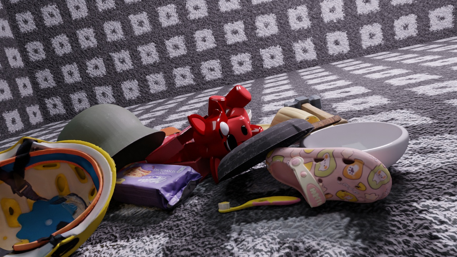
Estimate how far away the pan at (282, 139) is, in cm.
66.0
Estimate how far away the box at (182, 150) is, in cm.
77.5
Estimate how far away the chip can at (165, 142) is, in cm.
89.8
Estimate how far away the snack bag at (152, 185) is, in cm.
66.4
